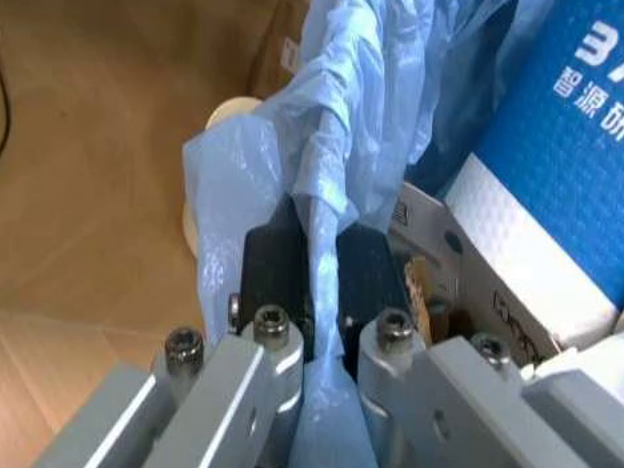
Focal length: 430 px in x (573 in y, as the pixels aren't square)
the spot at (163, 92) z-depth (cm) ... 103.9
deeper object, the spot at (228, 75) vs the spot at (130, 212) ... spot at (228, 75)
the spot at (183, 54) camera range (cm) ... 110.2
